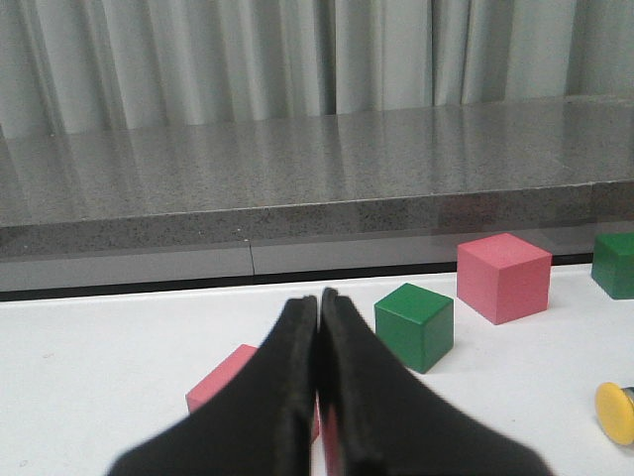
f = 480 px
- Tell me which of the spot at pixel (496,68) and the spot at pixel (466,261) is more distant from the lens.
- Comparing the spot at pixel (496,68) with the spot at pixel (466,261), the object at greater depth is the spot at pixel (496,68).
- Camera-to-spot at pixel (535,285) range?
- The distance from the camera to the spot at pixel (535,285) comes out to 18.1 inches.
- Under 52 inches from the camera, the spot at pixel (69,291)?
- yes
